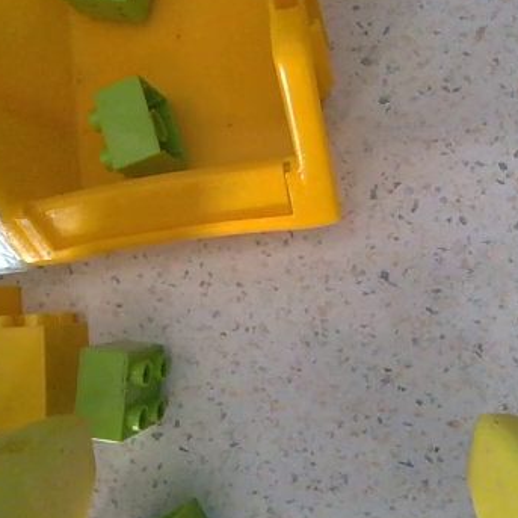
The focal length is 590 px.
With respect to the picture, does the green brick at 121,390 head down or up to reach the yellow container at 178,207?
Up

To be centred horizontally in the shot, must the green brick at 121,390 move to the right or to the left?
Right

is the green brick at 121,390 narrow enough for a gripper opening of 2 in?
Yes

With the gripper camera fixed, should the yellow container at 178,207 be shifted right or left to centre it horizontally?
Right

